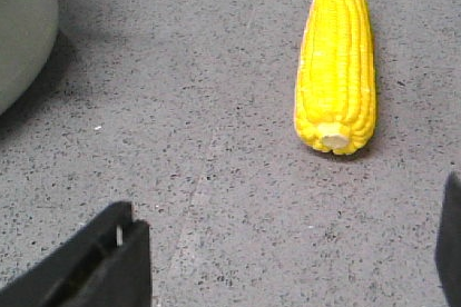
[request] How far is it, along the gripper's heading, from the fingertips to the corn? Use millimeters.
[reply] 207 millimeters
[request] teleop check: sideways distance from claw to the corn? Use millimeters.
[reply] right by 29 millimeters
